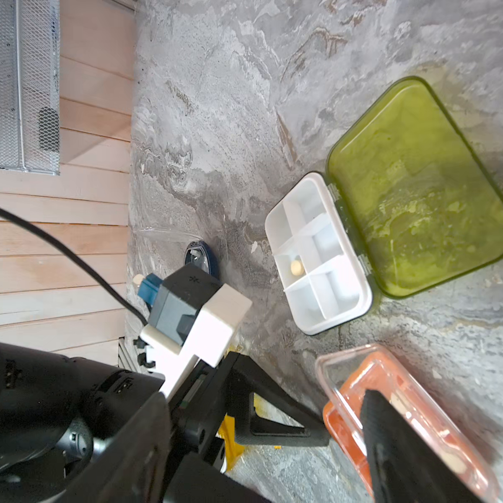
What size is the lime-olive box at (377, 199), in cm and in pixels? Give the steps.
True size ≈ 13.7 cm
Opposite edges: (270, 243), (478, 158)
Size in the image = sqrt((478 - 270)^2 + (243 - 158)^2) = 225 px
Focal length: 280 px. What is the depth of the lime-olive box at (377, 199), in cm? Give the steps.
Distance from the camera = focal length * true size / size in the image = 280 * 13.7 / 225 = 17.0 cm
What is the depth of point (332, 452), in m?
0.20
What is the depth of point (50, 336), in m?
0.63
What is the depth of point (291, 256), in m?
0.21
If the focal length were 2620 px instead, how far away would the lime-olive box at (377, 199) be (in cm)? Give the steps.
Distance from the camera = focal length * true size / size in the image = 2620 * 13.7 / 225 = 159.5 cm
